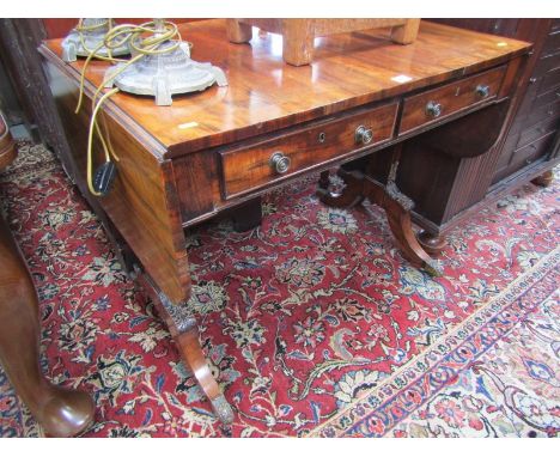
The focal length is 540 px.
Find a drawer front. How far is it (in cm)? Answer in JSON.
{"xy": [303, 150], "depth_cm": 107.4}
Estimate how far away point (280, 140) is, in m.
1.027
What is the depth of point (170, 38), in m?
1.034
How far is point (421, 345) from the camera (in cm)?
150.9
